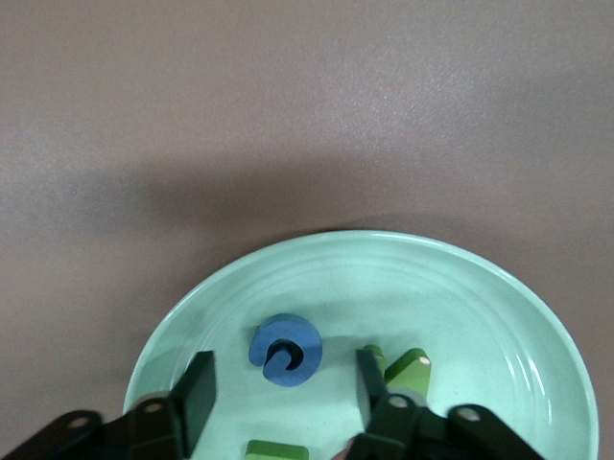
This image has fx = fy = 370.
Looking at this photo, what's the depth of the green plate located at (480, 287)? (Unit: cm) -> 15.0 cm
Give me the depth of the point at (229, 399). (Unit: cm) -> 17.5 cm
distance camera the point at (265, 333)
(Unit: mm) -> 161 mm
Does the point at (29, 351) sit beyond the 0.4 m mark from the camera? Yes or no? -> no
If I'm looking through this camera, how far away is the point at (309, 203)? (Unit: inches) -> 6.3 in
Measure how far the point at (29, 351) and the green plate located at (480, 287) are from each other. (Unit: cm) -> 20.8 cm
